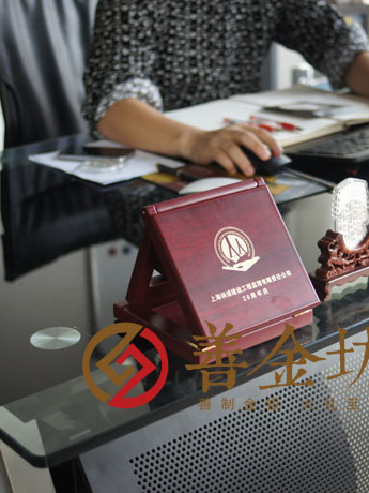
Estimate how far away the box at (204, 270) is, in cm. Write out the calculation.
Opposite edges: (114, 312), (302, 261)
Physical size across the line of sight ≈ 15.9 cm
Size in the image = √((302 − 114)² + (312 − 261)²) = 195 px
Focal length ≈ 850 px
Depth = focal length × physical size ÷ size in the image = 850 × 15.9 ÷ 195 = 69.3 cm
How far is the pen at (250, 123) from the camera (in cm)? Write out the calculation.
Opposite edges: (223, 119), (277, 128)
Physical size across the line of sight ≈ 10.7 cm
Size in the image = √((277 − 223)² + (128 − 119)²) = 55 px
Depth = focal length × physical size ÷ size in the image = 850 × 10.7 ÷ 55 = 165.4 cm
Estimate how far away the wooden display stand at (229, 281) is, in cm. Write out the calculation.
Opposite edges: (114, 312), (302, 261)
Physical size across the line of sight ≈ 15.9 cm
Size in the image = √((302 − 114)² + (312 − 261)²) = 195 px
Depth = focal length × physical size ÷ size in the image = 850 × 15.9 ÷ 195 = 69.3 cm
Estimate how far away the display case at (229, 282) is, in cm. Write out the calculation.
Opposite edges: (114, 312), (302, 260)
Physical size across the line of sight ≈ 15.9 cm
Size in the image = √((302 − 114)² + (312 − 260)²) = 195 px
Depth = focal length × physical size ÷ size in the image = 850 × 15.9 ÷ 195 = 69.3 cm
